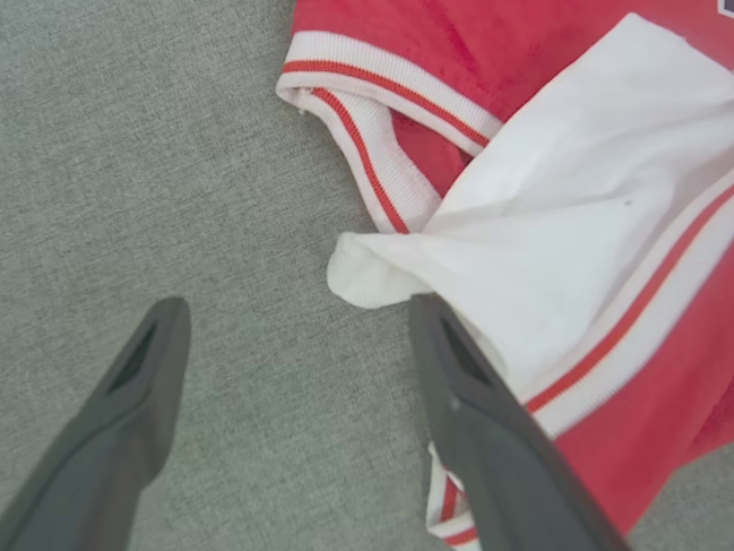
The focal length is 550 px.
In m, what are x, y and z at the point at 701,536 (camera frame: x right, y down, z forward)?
(0.106, 0.083, 0.186)

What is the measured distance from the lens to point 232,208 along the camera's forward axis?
177mm

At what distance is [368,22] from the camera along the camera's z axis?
180 mm

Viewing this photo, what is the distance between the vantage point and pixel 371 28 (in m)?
0.179

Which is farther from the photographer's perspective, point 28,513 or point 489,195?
point 489,195

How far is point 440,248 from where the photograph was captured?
162 mm

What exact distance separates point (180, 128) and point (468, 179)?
96 millimetres

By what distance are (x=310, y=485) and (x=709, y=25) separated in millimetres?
209

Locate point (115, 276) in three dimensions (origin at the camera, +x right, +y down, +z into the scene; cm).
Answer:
(-8.1, 0.1, 17.1)

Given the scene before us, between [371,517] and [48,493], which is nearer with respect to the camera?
[48,493]

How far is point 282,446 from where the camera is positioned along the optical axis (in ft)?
0.561

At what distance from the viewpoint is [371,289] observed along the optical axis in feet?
0.570

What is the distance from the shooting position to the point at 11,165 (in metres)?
0.173

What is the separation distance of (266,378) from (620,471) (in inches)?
4.25

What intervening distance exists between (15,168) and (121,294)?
0.058 metres

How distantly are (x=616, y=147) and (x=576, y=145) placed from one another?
0.49 inches

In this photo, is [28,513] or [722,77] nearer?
[28,513]

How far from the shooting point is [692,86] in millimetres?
188

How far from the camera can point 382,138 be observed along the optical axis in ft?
0.600

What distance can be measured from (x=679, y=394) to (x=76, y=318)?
18.5 cm

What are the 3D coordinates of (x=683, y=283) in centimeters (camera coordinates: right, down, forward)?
(9.5, 0.2, 17.7)
